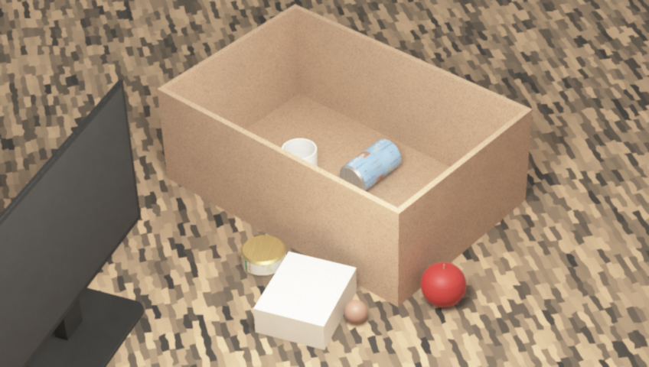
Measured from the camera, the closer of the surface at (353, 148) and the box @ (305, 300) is the box @ (305, 300).
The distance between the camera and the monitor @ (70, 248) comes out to 2.6m.
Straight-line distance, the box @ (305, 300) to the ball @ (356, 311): 0.1m.
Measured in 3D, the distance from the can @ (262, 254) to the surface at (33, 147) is 0.6m.
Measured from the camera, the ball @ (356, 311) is 2.6m away.
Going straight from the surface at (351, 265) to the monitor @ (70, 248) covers 0.5m.
